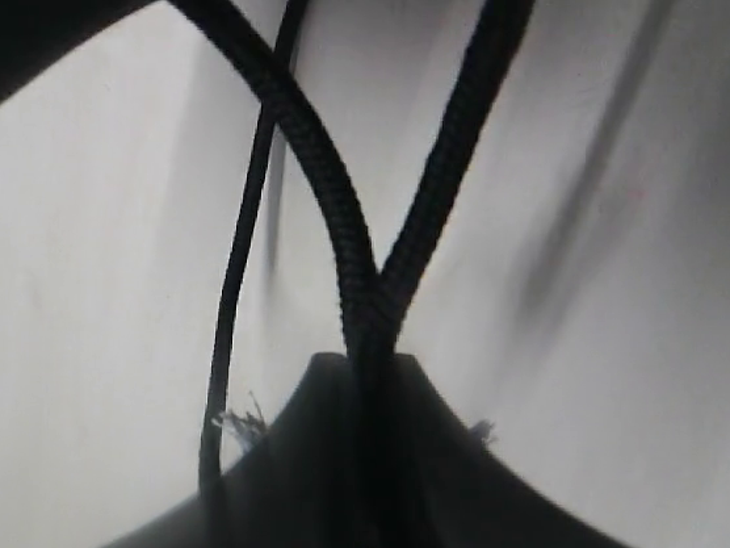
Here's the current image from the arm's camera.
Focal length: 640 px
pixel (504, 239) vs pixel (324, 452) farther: Pixel (504, 239)
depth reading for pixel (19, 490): 16.9 inches
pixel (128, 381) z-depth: 14.3 inches
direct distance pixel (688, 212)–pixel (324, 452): 7.3 inches
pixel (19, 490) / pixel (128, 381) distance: 5.5 inches
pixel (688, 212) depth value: 8.6 inches
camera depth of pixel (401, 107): 10.1 inches
